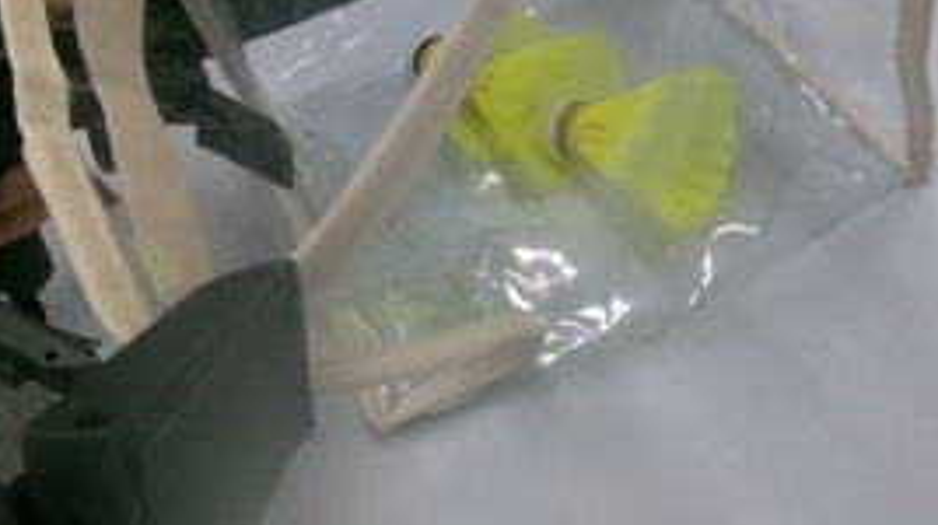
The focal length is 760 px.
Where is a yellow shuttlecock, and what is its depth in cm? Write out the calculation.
Location: (649, 134)
Opposite edges: (635, 89), (679, 229)
Size in pixels = √((679 − 635)² + (229 − 89)²) = 147 px
Physical size ≈ 6.0 cm
Depth = focal length × physical size / size in pixels = 760 × 6.0 / 147 = 31.0 cm
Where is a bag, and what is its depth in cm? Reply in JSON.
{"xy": [596, 96], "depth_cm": 33.0}
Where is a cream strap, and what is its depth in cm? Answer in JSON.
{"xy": [40, 85], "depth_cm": 17.7}
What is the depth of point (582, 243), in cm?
31.8
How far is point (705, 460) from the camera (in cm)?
25.7
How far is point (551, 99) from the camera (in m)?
0.328
